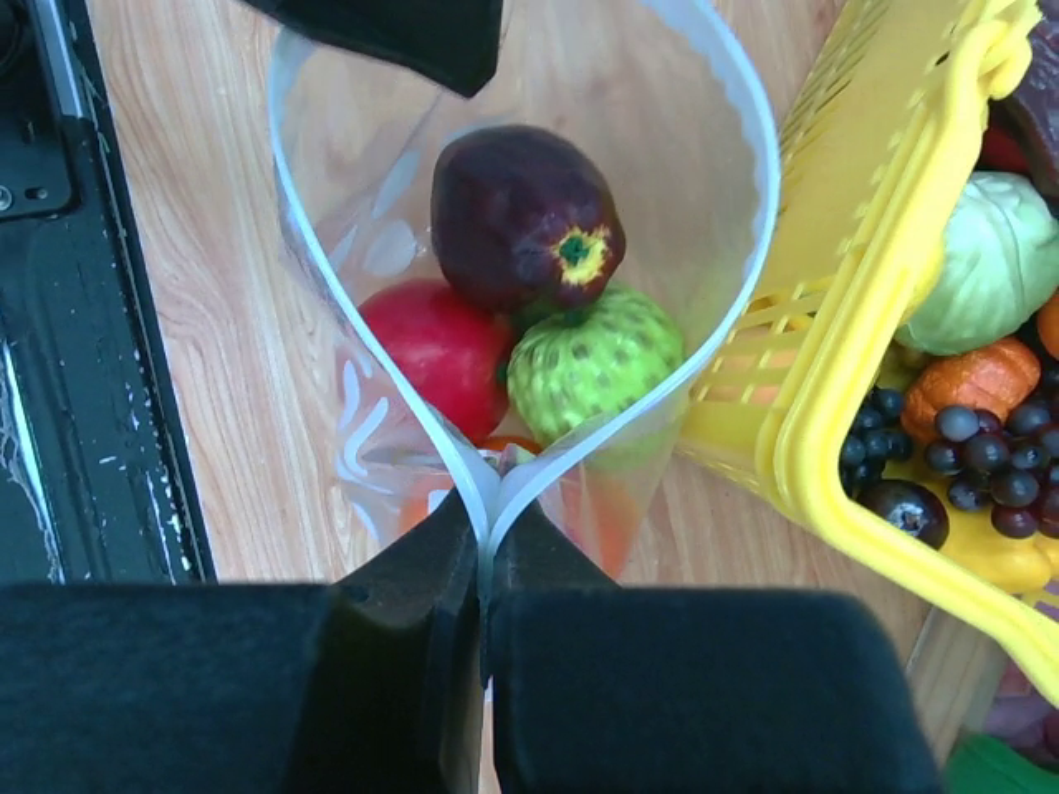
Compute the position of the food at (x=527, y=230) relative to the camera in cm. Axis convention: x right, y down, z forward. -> (0.1, -5.5, 21.7)
